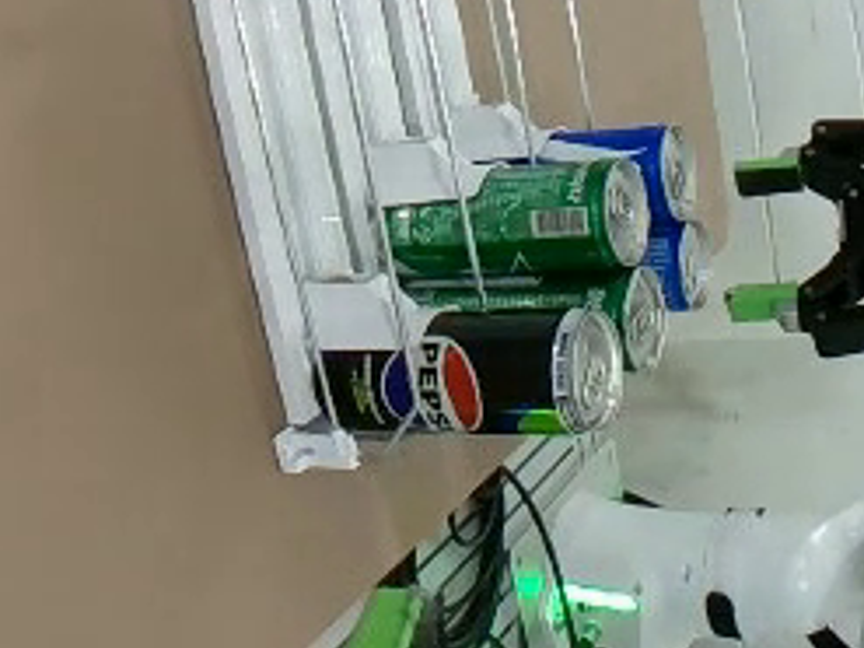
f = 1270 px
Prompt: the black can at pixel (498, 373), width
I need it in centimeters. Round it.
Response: ~5 cm

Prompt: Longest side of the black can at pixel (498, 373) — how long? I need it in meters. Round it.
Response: ~0.14 m

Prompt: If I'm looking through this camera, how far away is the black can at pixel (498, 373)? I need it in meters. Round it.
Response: ~0.53 m

